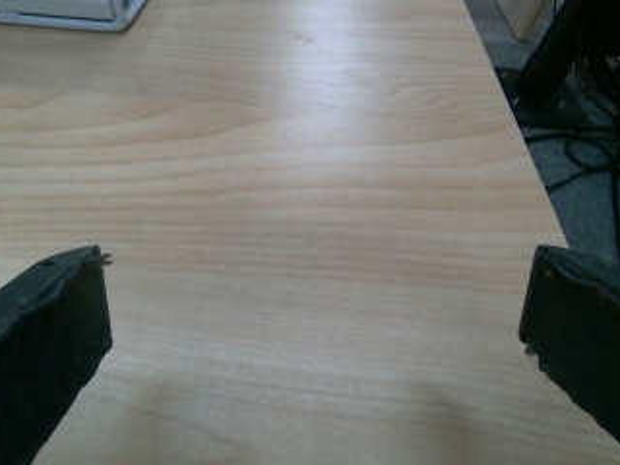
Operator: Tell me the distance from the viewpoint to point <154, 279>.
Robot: About 0.128 metres.
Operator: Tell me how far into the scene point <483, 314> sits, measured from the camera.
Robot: About 0.132 metres.
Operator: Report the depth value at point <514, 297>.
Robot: About 0.137 metres.
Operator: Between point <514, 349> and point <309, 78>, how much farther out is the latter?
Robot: About 0.075 metres.
